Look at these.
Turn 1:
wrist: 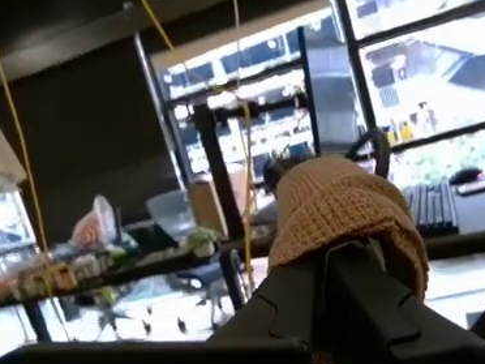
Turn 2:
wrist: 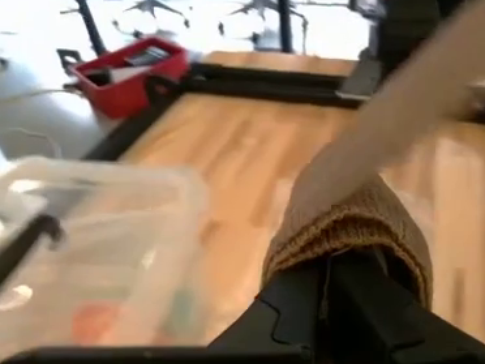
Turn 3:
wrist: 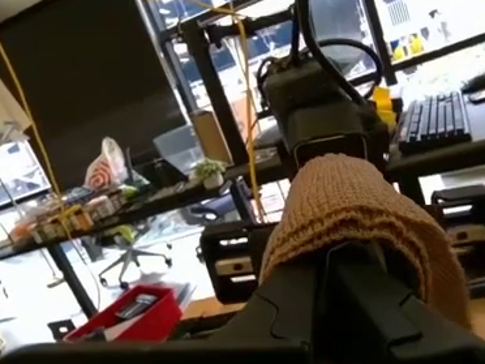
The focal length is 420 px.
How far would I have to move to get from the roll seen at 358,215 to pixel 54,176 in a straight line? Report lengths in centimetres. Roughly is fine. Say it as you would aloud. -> Three hundred eighty-seven centimetres.
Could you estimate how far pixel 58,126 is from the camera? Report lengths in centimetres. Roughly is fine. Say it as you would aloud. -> Three hundred fifty-four centimetres.
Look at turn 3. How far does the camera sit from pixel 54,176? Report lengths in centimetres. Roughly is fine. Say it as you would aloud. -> Three hundred sixty-three centimetres.
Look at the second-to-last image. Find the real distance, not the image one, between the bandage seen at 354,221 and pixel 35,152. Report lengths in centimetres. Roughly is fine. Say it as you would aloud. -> Two hundred fifty-six centimetres.
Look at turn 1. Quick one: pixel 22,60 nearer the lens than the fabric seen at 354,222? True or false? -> False.
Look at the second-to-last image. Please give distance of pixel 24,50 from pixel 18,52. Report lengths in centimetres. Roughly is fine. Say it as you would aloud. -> Five centimetres.
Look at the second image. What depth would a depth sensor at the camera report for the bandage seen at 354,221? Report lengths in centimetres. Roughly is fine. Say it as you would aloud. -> Ten centimetres.
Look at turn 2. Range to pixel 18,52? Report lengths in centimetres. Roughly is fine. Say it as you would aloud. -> Three hundred sixty-two centimetres.
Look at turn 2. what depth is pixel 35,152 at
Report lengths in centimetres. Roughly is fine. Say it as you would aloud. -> Two hundred thirty-seven centimetres.
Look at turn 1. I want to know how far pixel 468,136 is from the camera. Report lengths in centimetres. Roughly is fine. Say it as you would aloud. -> Two hundred ninety-four centimetres.
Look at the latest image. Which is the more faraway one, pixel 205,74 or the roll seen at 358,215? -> Pixel 205,74.
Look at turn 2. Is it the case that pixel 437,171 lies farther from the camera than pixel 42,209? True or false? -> True.
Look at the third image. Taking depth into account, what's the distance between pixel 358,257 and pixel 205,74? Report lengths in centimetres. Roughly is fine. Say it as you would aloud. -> One hundred ten centimetres.
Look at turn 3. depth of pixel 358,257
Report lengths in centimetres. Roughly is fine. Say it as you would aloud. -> Nine centimetres.
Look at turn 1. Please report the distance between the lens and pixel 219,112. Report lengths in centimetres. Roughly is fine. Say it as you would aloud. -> One hundred twenty-two centimetres.
